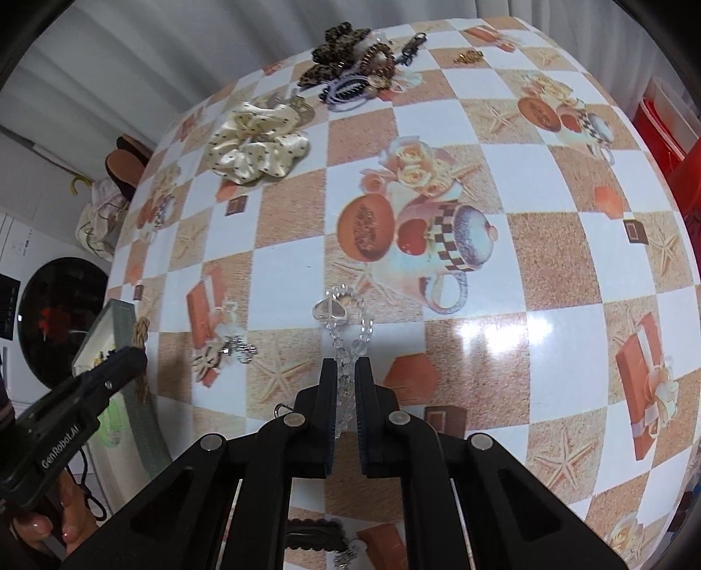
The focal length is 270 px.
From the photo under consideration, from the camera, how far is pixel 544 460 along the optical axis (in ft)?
0.351

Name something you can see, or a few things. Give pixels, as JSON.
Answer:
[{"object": "clear bead bracelet", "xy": [346, 315]}]

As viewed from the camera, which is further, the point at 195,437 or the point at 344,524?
the point at 195,437

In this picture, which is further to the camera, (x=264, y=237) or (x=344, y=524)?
(x=264, y=237)

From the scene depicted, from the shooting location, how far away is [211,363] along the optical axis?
20.3 cm

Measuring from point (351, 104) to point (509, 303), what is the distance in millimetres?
237

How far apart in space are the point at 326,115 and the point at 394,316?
216 mm

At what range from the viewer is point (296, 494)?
0.504ft

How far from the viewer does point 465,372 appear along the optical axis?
140mm

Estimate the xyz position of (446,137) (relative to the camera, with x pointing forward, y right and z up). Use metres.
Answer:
(0.179, 0.084, 0.132)

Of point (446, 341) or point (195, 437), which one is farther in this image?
point (195, 437)

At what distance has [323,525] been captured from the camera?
137 mm

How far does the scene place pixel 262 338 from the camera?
7.51 inches

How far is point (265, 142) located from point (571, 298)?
0.262 m

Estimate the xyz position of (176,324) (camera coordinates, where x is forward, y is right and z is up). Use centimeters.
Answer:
(23.0, -16.6, -2.5)

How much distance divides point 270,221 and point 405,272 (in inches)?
4.76

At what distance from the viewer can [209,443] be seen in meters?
0.061

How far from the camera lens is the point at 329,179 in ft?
0.674
